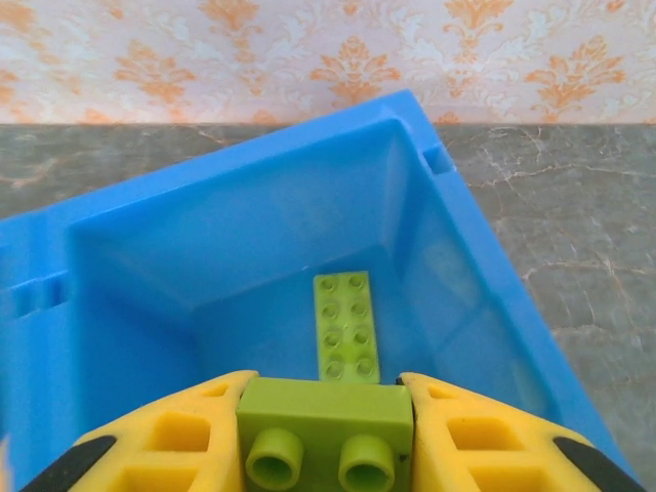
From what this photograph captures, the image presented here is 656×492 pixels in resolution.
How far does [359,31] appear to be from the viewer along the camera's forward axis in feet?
0.795

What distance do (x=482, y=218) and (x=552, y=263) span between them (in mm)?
136

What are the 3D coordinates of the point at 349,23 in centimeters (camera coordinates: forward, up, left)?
(23.8, 13.1, -1.0)

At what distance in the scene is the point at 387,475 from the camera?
0.217 ft

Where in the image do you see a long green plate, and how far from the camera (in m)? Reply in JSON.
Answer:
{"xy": [344, 326], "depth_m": 0.221}

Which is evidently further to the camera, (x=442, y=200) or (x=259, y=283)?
(x=259, y=283)

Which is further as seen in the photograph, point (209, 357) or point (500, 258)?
point (209, 357)

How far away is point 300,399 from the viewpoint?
0.072 metres

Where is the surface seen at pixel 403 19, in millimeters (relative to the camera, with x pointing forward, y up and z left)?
(233, 131, -42)

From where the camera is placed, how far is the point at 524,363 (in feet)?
0.401

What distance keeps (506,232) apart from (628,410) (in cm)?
11.4

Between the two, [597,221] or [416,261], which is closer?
[416,261]

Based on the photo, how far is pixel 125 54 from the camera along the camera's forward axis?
0.272 metres

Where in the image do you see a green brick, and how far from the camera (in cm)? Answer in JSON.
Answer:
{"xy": [326, 410], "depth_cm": 7.0}

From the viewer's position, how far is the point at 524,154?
0.277 meters

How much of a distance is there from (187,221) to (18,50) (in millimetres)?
228

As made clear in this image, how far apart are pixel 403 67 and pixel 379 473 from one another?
251 mm

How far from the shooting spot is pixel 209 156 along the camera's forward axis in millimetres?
155

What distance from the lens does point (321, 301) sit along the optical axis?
0.229 m
